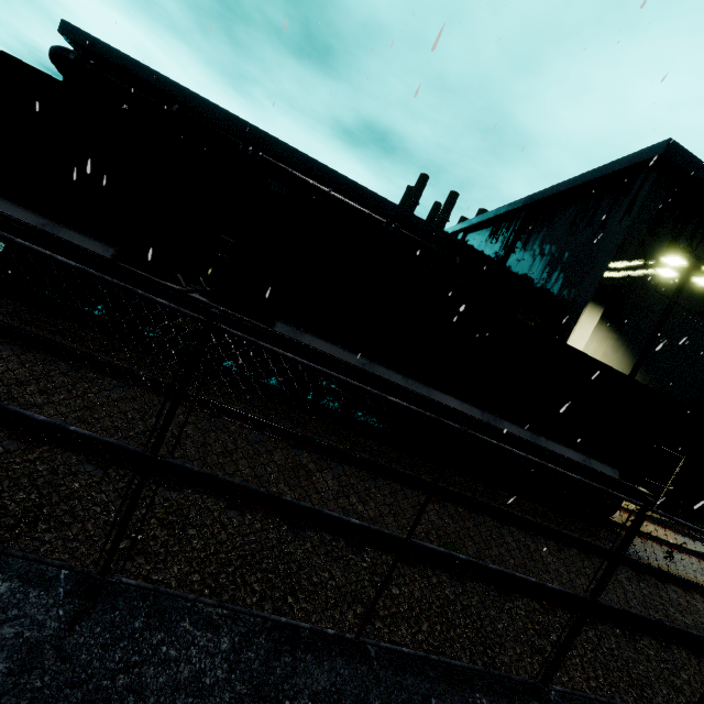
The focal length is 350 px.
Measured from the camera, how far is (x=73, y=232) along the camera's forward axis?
22.3ft

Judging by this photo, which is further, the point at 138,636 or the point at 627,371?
the point at 627,371

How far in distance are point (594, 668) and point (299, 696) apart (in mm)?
3705

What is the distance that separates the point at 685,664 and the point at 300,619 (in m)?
5.83

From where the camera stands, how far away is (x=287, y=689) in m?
2.62

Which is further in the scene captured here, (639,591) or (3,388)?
(639,591)

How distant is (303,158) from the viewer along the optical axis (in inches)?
897

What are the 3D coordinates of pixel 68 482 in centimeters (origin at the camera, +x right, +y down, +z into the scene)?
(-259, 119, 322)

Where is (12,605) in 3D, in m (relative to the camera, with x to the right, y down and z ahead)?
(-2.20, 1.65, 2.29)

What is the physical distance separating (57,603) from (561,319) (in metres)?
21.6

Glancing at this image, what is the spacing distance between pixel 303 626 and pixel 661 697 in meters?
4.62

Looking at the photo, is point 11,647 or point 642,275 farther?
point 642,275

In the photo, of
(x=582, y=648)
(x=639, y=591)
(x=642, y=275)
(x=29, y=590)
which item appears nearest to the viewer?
(x=29, y=590)

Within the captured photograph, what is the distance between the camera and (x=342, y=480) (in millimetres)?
5680

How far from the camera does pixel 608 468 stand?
964 centimetres

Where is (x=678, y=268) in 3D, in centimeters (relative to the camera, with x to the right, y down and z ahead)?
(1328, -338, 1434)

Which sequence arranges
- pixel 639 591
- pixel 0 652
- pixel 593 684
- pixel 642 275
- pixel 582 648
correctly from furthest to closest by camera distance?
pixel 642 275 > pixel 639 591 > pixel 582 648 > pixel 593 684 > pixel 0 652

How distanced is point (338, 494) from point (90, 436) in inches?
140

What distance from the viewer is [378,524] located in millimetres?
4887

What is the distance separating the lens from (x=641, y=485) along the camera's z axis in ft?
66.2

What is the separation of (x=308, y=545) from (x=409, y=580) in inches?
49.5

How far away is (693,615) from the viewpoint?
6.80 meters

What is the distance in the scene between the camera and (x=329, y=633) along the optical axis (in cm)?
296
